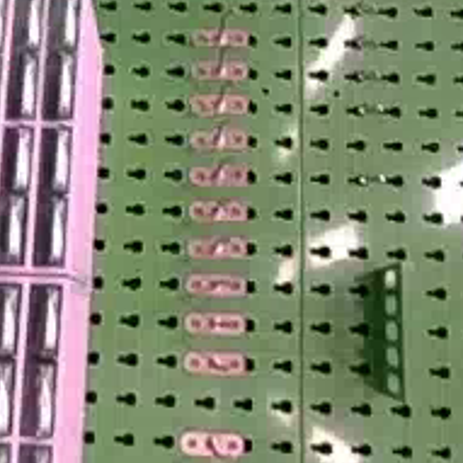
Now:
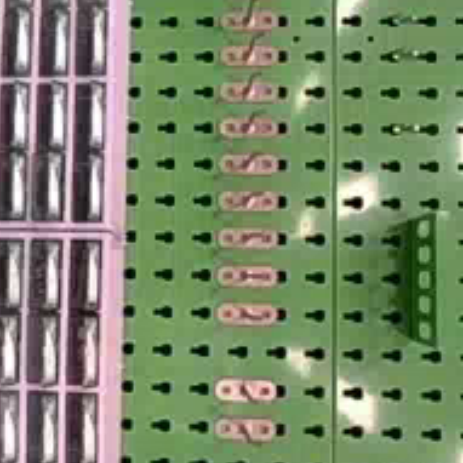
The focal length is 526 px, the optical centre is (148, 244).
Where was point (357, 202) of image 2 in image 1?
[324, 251]
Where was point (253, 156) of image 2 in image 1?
[222, 203]
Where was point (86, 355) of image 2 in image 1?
[41, 404]
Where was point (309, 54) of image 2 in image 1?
[277, 106]
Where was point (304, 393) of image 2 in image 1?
[271, 448]
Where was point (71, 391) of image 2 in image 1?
[24, 443]
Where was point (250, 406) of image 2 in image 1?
[217, 461]
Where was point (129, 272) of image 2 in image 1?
[95, 319]
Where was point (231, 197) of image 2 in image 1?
[200, 244]
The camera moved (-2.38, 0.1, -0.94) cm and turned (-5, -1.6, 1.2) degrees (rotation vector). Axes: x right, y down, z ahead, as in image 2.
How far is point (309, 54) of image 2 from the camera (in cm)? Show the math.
In image 1: (277, 106)
Lens distortion: small
Corrected for the turn = (277, 106) rotated by (5, 1.6, -1.2) degrees = (293, 51)
Shift in x = 293 - 309 = -16 px
Pixels from centre = 293 - 148 = 145 px
Depth = (focal length · move right - pixels from centre · move ahead) / shift = (526 · (-2.38) - 145 · (-0.94)) / (-16) = (-1251.88 - (-136.3)) / (-16) = -1115.58 / (-16) = 69.7 cm
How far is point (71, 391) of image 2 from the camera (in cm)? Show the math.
In image 1: (24, 443)
Lens distortion: small
Corrected for the turn = (24, 443) rotated by (5, 1.6, -1.2) degrees = (46, 393)
Shift in x = 46 - 71 = -25 px
Pixels from centre = 46 - 148 = -102 px
Depth = (focal length · move right - pixels from centre · move ahead) / shift = (526 · (-2.38) - (-102) · (-0.94)) / (-25) = (-1251.88 - 95.88) / (-25) = -1347.76 / (-25) = 53.9 cm
